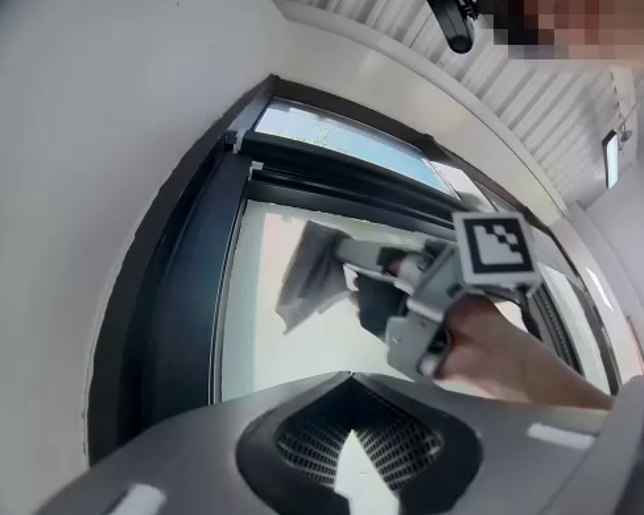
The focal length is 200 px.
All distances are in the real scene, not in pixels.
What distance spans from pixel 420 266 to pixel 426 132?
132.5 cm

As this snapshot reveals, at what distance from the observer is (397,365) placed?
13.5cm

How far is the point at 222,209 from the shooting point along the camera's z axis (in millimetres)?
218

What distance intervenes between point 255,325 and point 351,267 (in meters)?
0.143

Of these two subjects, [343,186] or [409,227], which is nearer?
[343,186]

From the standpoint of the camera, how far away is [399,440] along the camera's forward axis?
0.060 m

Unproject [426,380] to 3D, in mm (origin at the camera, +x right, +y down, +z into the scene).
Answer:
(79, 95, 123)

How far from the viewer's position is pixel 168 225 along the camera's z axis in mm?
176

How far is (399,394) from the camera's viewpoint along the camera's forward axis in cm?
7.0

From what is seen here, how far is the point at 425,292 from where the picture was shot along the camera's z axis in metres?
0.129

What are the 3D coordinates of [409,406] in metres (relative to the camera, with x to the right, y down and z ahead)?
(0.033, 0.058, 0.060)

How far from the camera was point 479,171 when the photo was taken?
4.059 ft

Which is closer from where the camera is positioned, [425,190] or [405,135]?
[425,190]

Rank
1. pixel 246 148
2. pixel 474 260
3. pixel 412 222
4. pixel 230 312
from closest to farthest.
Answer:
pixel 474 260
pixel 230 312
pixel 246 148
pixel 412 222

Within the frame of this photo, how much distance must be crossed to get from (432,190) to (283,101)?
92.7 cm

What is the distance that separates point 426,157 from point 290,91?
2.763ft

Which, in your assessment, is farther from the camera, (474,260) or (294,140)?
(294,140)

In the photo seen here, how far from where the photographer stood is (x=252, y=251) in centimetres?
29.9

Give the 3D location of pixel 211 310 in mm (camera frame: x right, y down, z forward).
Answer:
(-91, 42, 151)

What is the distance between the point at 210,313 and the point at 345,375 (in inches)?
4.66

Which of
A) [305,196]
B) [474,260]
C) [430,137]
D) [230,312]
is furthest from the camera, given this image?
[430,137]

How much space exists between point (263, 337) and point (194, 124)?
0.328 metres

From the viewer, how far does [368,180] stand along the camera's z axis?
343 millimetres
